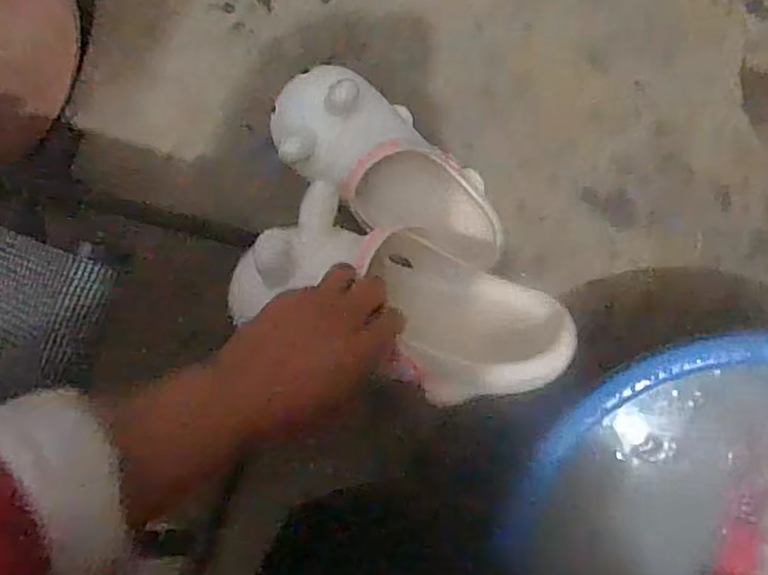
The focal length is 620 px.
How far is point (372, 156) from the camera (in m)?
0.492
